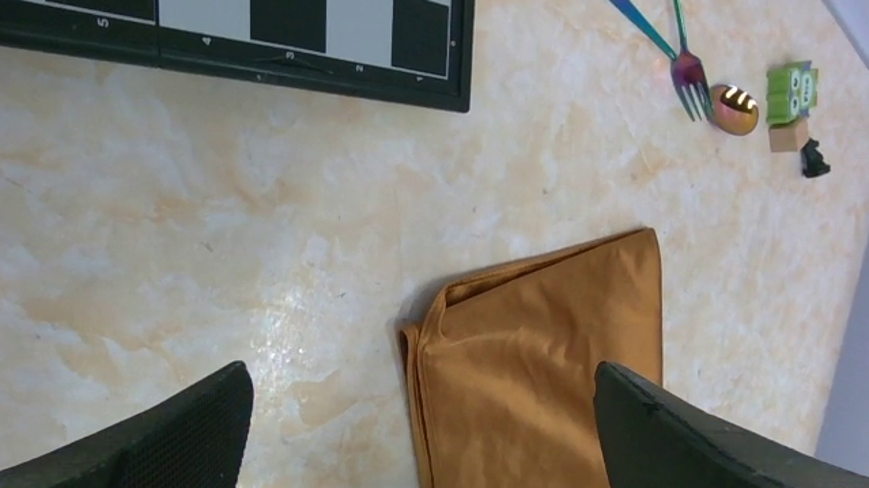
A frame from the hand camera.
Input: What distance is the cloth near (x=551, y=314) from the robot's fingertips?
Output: 27.4 centimetres
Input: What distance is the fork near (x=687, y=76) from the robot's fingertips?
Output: 42.4 centimetres
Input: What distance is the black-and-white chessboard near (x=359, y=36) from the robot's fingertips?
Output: 18.9 centimetres
